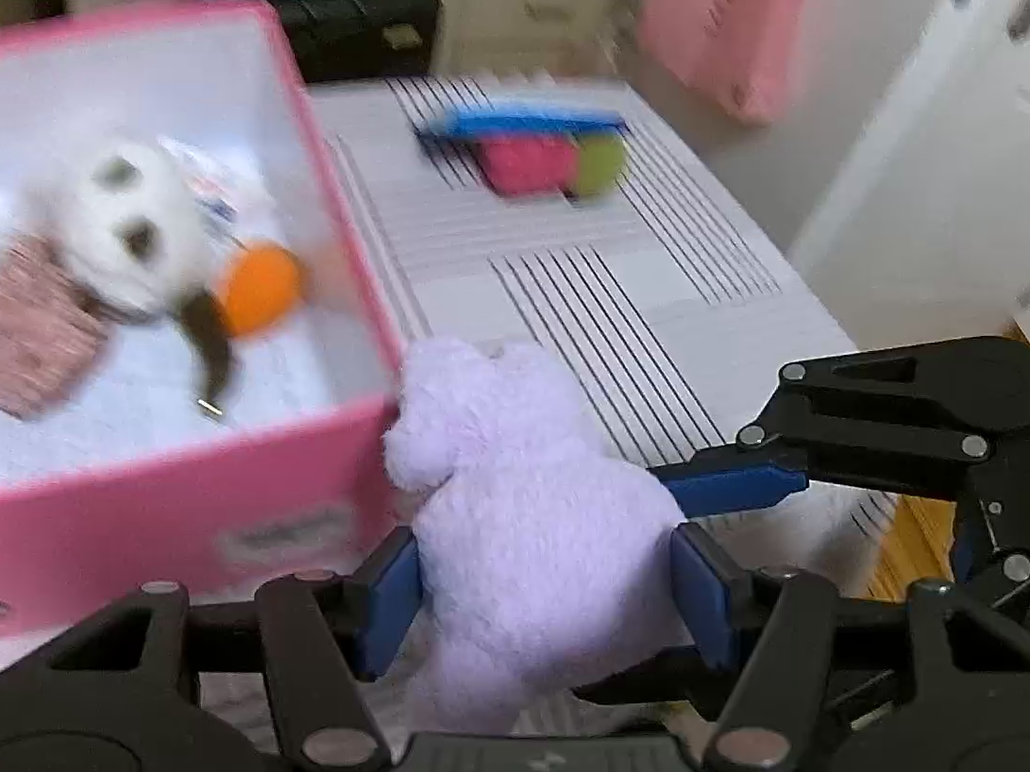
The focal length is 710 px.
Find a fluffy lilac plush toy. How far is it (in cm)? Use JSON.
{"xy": [535, 495], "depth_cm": 15.0}
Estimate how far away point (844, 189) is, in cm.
98.1
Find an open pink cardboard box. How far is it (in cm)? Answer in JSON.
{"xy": [92, 543], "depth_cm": 18.4}
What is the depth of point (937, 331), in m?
1.501
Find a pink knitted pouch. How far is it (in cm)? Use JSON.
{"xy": [30, 340], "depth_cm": 25.9}
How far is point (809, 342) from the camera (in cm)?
44.7
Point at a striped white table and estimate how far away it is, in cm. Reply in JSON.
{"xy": [630, 288], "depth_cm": 43.0}
